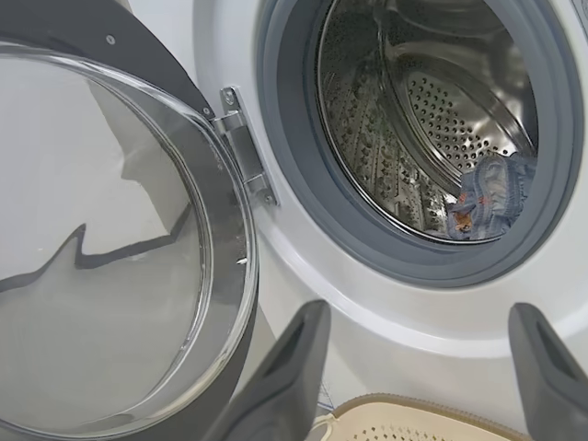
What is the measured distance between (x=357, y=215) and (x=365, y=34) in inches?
11.41

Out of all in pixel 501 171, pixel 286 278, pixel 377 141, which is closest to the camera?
pixel 501 171

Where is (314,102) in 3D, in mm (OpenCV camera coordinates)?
(24, -130, 513)

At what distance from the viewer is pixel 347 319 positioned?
54.3 cm

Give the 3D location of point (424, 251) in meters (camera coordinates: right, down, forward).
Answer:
(0.142, 0.035, 0.480)

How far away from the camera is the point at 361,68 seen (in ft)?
2.177

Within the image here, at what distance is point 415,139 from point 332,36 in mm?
281

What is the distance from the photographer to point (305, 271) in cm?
56.2

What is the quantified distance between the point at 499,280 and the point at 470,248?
6.8 cm

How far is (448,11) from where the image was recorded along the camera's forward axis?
0.587 m

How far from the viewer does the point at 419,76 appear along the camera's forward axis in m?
0.673

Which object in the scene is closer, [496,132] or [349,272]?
[349,272]

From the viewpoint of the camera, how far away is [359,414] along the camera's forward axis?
0.540 m

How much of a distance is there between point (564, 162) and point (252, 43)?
1.014ft

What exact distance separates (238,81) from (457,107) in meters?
0.331

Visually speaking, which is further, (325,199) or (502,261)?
(325,199)

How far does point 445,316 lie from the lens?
1.486 ft

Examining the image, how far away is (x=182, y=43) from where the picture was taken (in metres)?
0.491

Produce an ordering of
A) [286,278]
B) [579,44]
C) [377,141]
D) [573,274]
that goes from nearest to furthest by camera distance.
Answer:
1. [579,44]
2. [573,274]
3. [286,278]
4. [377,141]

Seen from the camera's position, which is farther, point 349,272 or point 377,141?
point 377,141

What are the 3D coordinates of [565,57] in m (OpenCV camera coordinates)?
(0.175, -0.108, 0.267)

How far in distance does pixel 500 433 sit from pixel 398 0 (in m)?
0.568

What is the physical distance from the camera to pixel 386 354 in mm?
524
